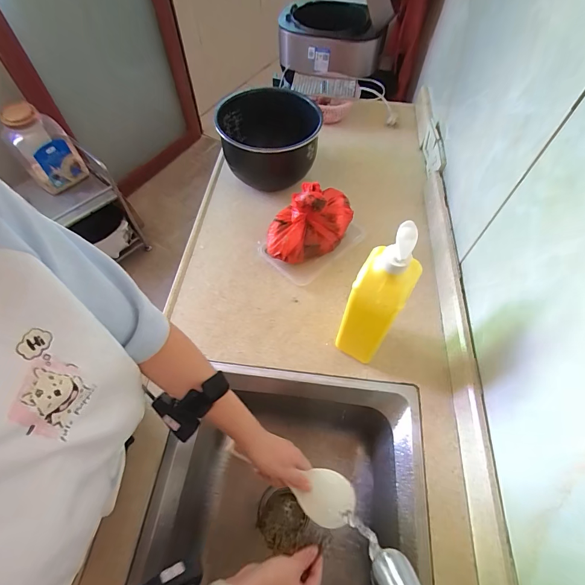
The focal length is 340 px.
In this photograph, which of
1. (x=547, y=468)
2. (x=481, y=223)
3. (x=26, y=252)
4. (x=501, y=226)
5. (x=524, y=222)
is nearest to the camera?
(x=26, y=252)

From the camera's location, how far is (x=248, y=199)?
776 mm

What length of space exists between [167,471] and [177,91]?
2226 mm

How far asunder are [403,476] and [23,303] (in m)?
0.531

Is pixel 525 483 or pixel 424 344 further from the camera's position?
pixel 424 344

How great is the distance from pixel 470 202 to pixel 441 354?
0.961ft

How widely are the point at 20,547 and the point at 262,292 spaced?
1.652 ft

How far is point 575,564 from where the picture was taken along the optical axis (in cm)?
32.5

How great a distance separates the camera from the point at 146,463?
1.700 feet

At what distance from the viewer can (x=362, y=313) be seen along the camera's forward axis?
0.477 meters

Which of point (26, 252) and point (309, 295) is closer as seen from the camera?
point (26, 252)

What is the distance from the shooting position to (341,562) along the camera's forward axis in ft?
1.996

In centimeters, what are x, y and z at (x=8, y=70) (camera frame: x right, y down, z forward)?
(-100.3, -78.4, 118.9)

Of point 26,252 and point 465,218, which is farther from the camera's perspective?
point 465,218

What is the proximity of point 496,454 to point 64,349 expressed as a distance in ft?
1.656

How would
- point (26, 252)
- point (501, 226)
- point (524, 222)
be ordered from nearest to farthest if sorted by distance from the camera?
point (26, 252) → point (524, 222) → point (501, 226)

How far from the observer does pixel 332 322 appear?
0.642 meters

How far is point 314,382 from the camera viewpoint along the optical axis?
0.583m

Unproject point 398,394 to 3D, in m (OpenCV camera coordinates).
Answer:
(0.178, 0.172, 0.568)

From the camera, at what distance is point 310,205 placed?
2.087ft

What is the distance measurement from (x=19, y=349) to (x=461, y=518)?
1.861 ft

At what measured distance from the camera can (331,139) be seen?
0.918 meters

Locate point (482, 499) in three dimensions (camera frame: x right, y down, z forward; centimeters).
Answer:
(25.9, 28.2, 46.0)
